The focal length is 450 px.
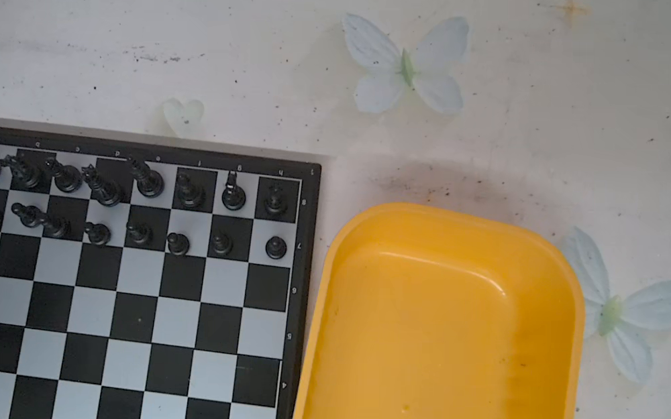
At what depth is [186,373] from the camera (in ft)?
0.99

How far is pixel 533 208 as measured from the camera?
0.39 meters

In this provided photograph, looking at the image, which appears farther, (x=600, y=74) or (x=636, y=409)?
(x=600, y=74)

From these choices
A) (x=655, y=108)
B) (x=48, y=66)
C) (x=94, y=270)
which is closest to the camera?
(x=94, y=270)

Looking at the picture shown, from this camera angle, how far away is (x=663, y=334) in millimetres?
368

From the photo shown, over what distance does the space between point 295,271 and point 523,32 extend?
273mm

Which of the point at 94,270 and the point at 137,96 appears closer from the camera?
the point at 94,270

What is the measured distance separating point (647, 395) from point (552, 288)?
0.419ft

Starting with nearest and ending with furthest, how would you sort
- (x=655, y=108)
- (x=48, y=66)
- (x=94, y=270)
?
(x=94, y=270), (x=48, y=66), (x=655, y=108)

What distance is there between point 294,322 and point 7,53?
32.4 cm

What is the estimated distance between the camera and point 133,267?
321mm

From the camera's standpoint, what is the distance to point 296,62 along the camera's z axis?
40.2 centimetres

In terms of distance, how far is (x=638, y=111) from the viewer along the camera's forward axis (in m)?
0.42

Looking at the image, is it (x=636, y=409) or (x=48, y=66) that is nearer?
(x=636, y=409)

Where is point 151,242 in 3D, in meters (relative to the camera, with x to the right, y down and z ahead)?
(-0.140, 0.024, 0.328)

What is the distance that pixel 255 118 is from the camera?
0.38m

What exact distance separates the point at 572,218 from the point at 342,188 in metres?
0.18

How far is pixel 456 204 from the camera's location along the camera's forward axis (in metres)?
0.38

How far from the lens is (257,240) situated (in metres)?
0.34

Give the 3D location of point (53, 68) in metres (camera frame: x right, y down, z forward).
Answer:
(-0.239, -0.110, 0.379)

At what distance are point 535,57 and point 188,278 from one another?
0.33 metres

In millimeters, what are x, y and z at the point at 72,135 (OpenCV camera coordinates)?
(-208, -54, 347)

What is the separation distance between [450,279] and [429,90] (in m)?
0.15
